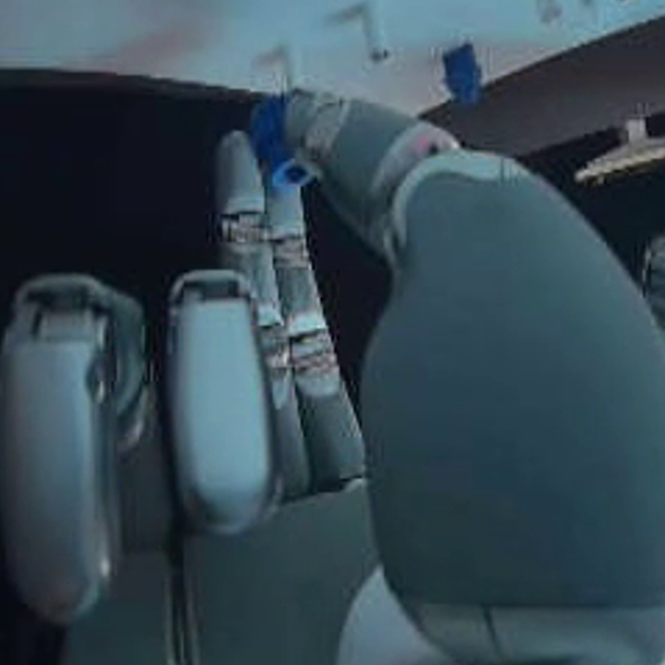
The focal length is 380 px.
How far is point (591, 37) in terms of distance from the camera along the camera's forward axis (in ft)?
0.547

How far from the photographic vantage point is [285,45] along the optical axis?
146mm

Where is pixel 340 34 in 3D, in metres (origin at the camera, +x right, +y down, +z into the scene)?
(0.002, -0.108, 0.147)

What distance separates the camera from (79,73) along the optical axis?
119 mm

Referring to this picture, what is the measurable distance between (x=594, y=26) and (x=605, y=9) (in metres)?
0.023

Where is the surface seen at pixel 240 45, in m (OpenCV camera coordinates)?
(-0.042, -0.097, 0.138)

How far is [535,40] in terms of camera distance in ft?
0.565

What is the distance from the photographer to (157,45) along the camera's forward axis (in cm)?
12.1

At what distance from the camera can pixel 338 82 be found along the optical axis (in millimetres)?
193

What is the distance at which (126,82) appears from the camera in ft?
0.453

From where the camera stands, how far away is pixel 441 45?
17.1 cm

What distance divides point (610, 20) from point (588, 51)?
4.8 centimetres

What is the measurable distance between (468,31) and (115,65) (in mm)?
171

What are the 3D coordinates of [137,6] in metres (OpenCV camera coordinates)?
(-0.069, -0.084, 0.097)

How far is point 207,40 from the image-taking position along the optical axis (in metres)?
0.128
